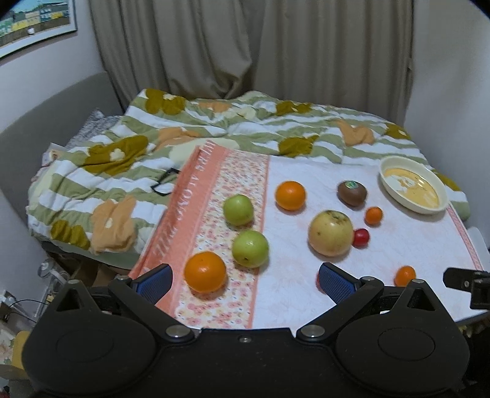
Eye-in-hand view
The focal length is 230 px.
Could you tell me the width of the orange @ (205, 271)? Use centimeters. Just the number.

5.6

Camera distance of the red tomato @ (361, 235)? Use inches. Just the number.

13.3

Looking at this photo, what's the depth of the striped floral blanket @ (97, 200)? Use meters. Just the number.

0.746

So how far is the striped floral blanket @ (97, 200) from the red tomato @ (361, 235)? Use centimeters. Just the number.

86.2

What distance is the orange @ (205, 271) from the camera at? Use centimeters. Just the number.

28.6

